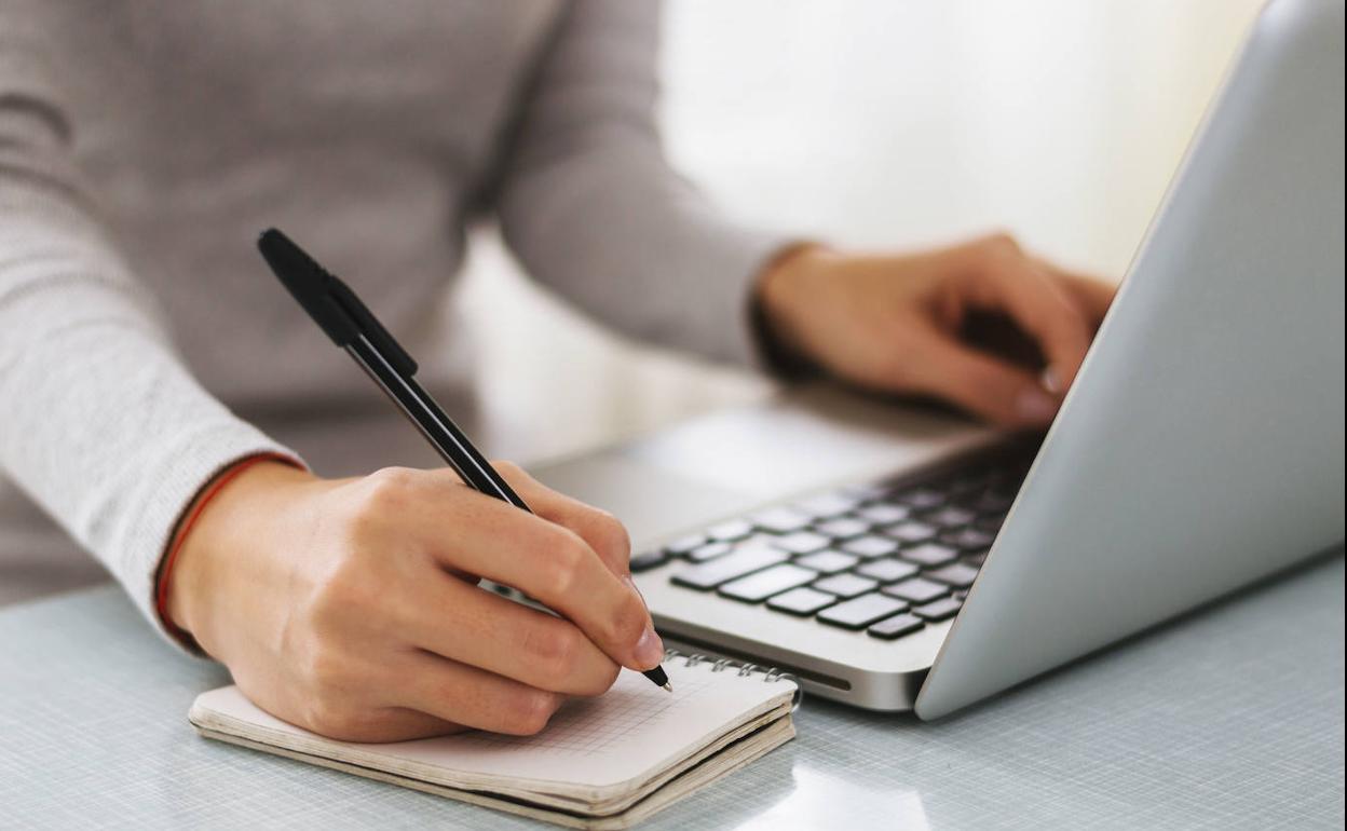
The spiral notebook lies at roughly 21.1 inches from the camera.
A ruler laid along the black pen would read about 6.4 inches.
The camera is separated from the black pen by 22.5 inches.
The width across the black pen works out to 0.4 inches.
The maximum extent of the spiral notebook is roughly 5.8 inches.
The distance from the camera to the laptop keyboard is 26.0 inches.
